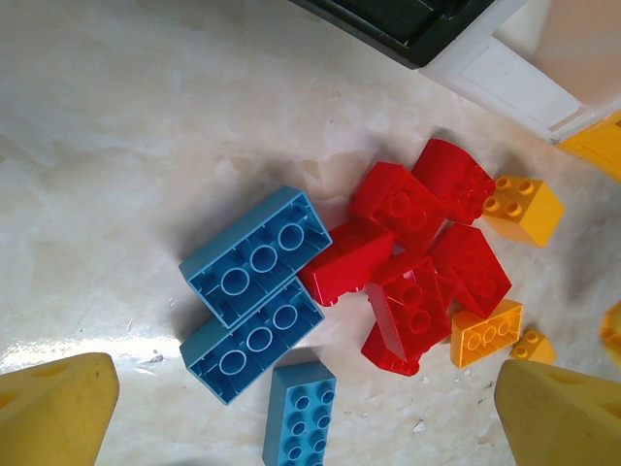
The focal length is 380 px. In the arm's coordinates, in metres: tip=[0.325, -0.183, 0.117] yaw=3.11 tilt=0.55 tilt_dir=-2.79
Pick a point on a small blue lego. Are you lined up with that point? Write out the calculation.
Small blue lego: pixel (250, 259)
Spot straight below the gripper: (208, 270)
Offset right in the picture ≈ 0.017 m
Offset up in the picture ≈ 0.004 m
Picture right, in the arm's axes = (cos(yaw), sin(yaw)) = (cos(3.11), sin(3.11)) = (-1.000, 0.032)
Picture up, in the arm's axes = (-sin(yaw), cos(yaw)) = (-0.032, -1.000)
Move = offset right * picture right + offset up * picture up = 0.017 * (-1.000, 0.032) + 0.004 * (-0.032, -1.000) = (-0.017, -0.003) m
New position = tip + move = (0.325, -0.183) + (-0.017, -0.003) = (0.308, -0.186) m
Distance to move = sqrt((-0.017)^2 + (-0.003)^2) = 0.017 m
Lined up (within 0.02 m)? 0.017 < 0.02, so yes
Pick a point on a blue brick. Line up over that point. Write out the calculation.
Blue brick: pixel (303, 392)
Spot straight below the gripper: (208, 270)
Offset right in the picture ≈ 0.045 m
Offset up in the picture ≈ -0.076 m
Picture right, in the arm's axes = (cos(yaw), sin(yaw)) = (cos(3.11), sin(3.11)) = (-1.000, 0.032)
Picture up, in the arm's axes = (-sin(yaw), cos(yaw)) = (-0.032, -1.000)
Move = offset right * picture right + offset up * picture up = 0.045 * (-1.000, 0.032) + (-0.076) * (-0.032, -1.000) = (-0.043, 0.077) m
New position = tip + move = (0.325, -0.183) + (-0.043, 0.077) = (0.282, -0.106) m
Distance to move = sqrt((-0.043)^2 + 0.077^2) = 0.088 m
Lined up before moving (within 0.02 m)? 0.088 >= 0.02, so no
